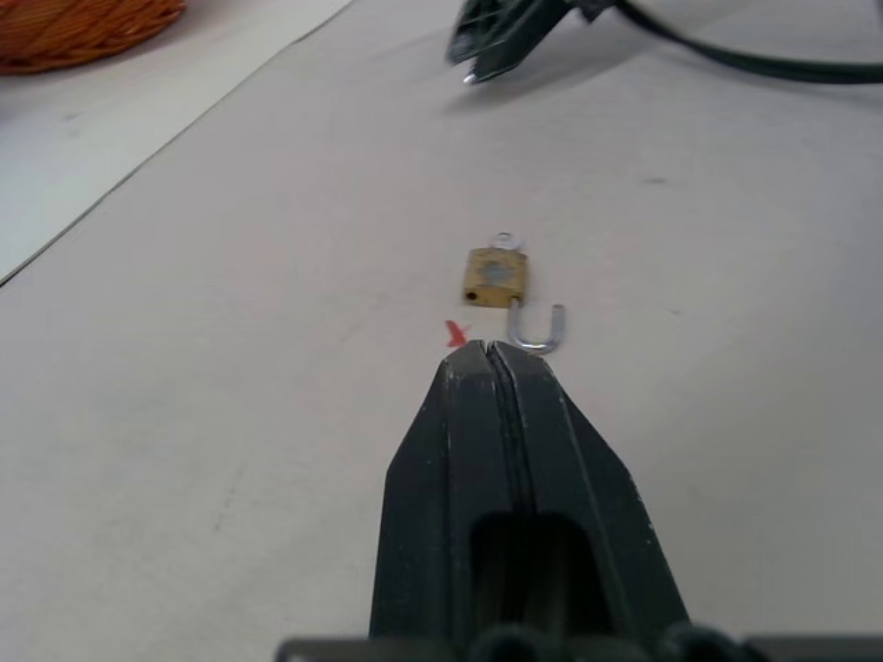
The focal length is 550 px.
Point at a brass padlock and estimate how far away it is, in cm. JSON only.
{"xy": [494, 282], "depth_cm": 20.3}
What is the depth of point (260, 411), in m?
0.182
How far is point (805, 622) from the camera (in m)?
0.123
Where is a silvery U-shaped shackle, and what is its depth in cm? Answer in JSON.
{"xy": [547, 344], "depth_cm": 18.8}
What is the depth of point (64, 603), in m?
0.145
